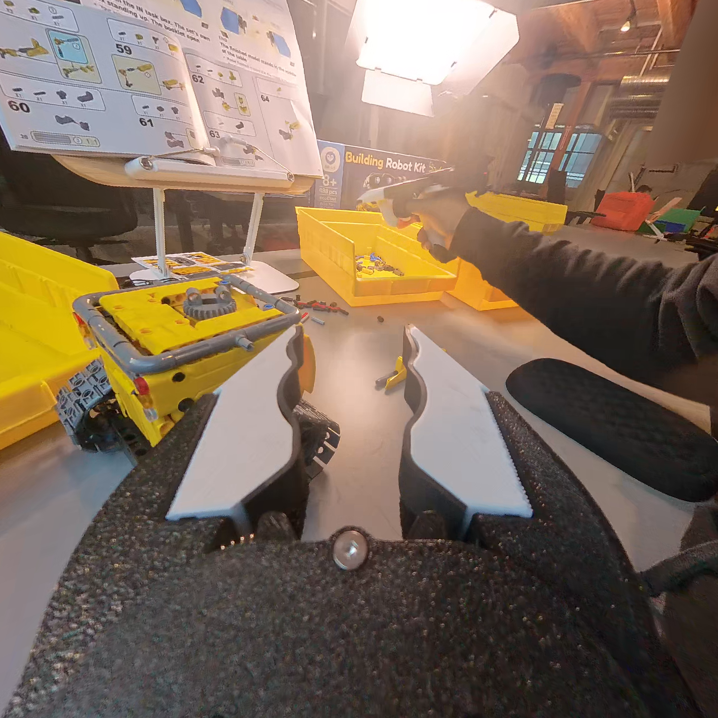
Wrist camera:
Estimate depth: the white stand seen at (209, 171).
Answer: 0.365 metres from the camera.
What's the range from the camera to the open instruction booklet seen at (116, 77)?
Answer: 0.303 metres or so.
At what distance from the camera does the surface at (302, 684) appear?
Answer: 0.039 metres from the camera.
